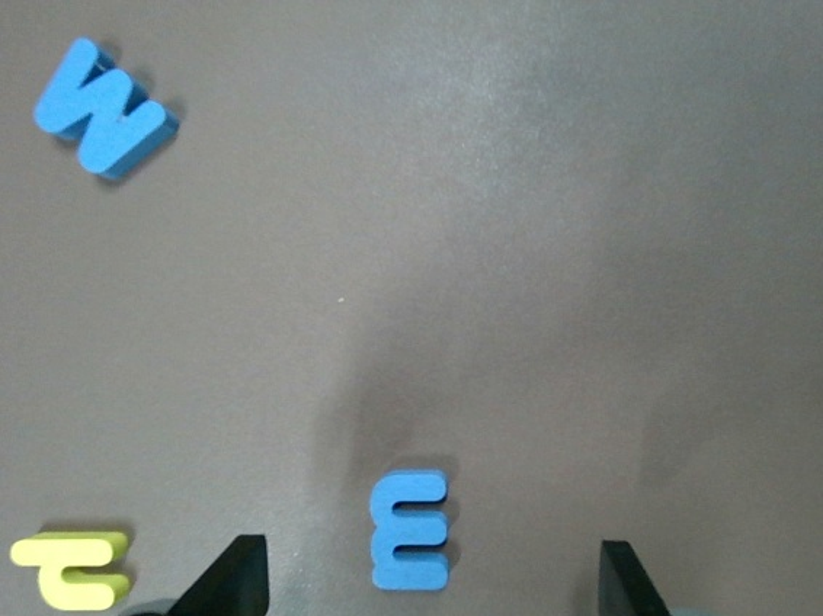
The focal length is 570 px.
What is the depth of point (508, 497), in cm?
18.0
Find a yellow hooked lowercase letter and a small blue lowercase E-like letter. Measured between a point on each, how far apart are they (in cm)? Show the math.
Yellow hooked lowercase letter: pixel (74, 567), depth ≈ 18.5 cm
Small blue lowercase E-like letter: pixel (409, 532), depth ≈ 17.5 cm
Gap in the image plane ≈ 11.3 cm
Depth gap = 18.5 - 17.5 = 1.0 cm
Total distance = √(gap in the image plane² + depth gap²) = √(11.3² + 1.0²) = 11.3 cm
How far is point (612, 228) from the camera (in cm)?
17.7
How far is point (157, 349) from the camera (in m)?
0.18
